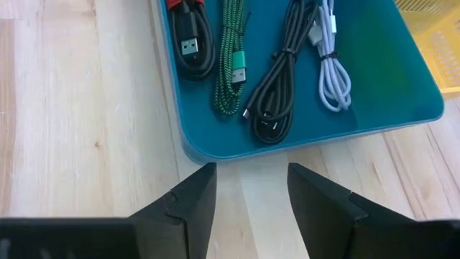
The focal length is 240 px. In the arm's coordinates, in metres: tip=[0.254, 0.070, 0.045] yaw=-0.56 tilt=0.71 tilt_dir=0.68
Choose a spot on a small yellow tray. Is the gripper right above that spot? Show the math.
Small yellow tray: at (432, 15)
Where the gripper would land: (219, 183)
Error right in the picture ≈ 0.248 m
Error up in the picture ≈ 0.199 m
Picture right, in the arm's axes = (cos(yaw), sin(yaw)) = (cos(-0.56), sin(-0.56)) = (0.847, -0.531)
Picture up, in the arm's axes = (-sin(yaw), cos(yaw)) = (0.531, 0.847)
Move = error right × picture right + error up × picture up = 0.248 × (0.847, -0.531) + 0.199 × (0.531, 0.847) = (0.316, 0.037) m
Target = tip + move = (0.254, 0.070) + (0.316, 0.037) = (0.570, 0.107) m
Distance to move = √(0.316² + 0.037²) = 0.318 m
Lined up (within 0.02 m)? 0.318 ≥ 0.02, so no
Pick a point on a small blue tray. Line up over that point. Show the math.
Small blue tray: at (397, 98)
Where the gripper would land: (219, 183)
Error right in the picture ≈ 0.143 m
Error up in the picture ≈ 0.071 m
Picture right, in the arm's axes = (cos(yaw), sin(yaw)) = (cos(-0.56), sin(-0.56)) = (0.847, -0.531)
Picture up, in the arm's axes = (-sin(yaw), cos(yaw)) = (0.531, 0.847)
Move = error right × picture right + error up × picture up = 0.143 × (0.847, -0.531) + 0.071 × (0.531, 0.847) = (0.159, -0.016) m
Target = tip + move = (0.254, 0.070) + (0.159, -0.016) = (0.413, 0.054) m
Distance to move = √(0.159² + (-0.016)²) = 0.160 m
Lined up to begin with (within 0.02 m)? 0.160 ≥ 0.02, so no
